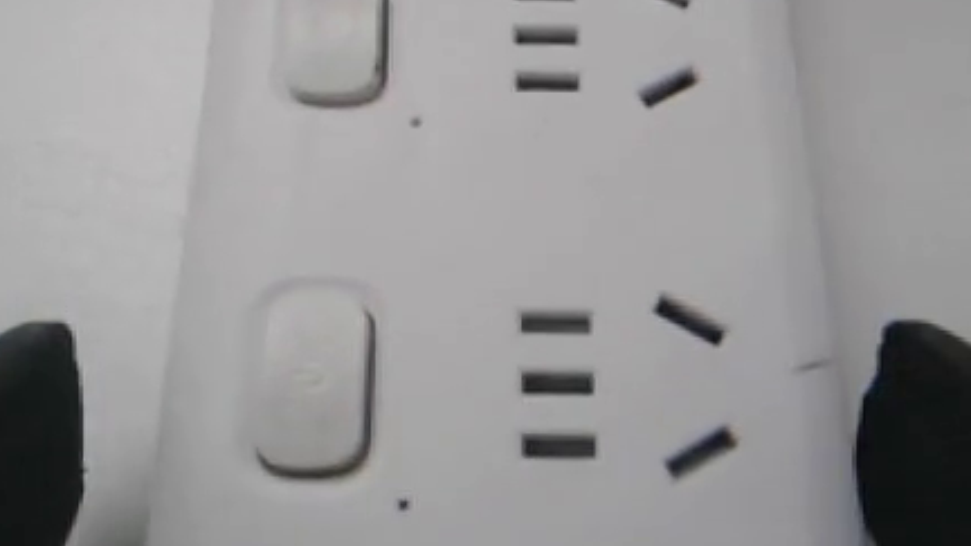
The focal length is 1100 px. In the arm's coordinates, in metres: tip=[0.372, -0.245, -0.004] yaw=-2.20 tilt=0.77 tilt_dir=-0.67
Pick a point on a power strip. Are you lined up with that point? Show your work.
Power strip: pixel (506, 446)
Spot straight below the gripper: (485, 444)
Error right in the picture ~ 0.001 m
Error up in the picture ~ -0.002 m
Picture right, in the arm's axes = (cos(yaw), sin(yaw)) = (cos(-2.20), sin(-2.20)) = (-0.589, -0.808)
Picture up, in the arm's axes = (-sin(yaw), cos(yaw)) = (0.808, -0.589)
Move = error right * picture right + error up * picture up = 0.001 * (-0.589, -0.808) + (-0.002) * (0.808, -0.589) = (-0.002, 0.000) m
Goal = tip + move = (0.372, -0.245) + (-0.002, 0.000) = (0.370, -0.245) m
Distance to move = sqrt((-0.002)**2 + 0.000**2) = 0.002 m
Lined up (within 0.02 m)? 0.002 < 0.02, so yes
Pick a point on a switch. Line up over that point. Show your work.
Switch: pixel (318, 362)
Spot straight below the gripper: (485, 444)
Error right in the picture ~ -0.018 m
Error up in the picture ~ 0.007 m
Picture right, in the arm's axes = (cos(yaw), sin(yaw)) = (cos(-2.20), sin(-2.20)) = (-0.589, -0.808)
Picture up, in the arm's axes = (-sin(yaw), cos(yaw)) = (0.808, -0.589)
Move = error right * picture right + error up * picture up = -0.018 * (-0.589, -0.808) + 0.007 * (0.808, -0.589) = (0.016, 0.010) m
Goal = tip + move = (0.372, -0.245) + (0.016, 0.010) = (0.388, -0.235) m
Distance to move = sqrt(0.016**2 + 0.010**2) = 0.019 m
Lined up before moving (within 0.02 m)? 0.019 < 0.02, so yes
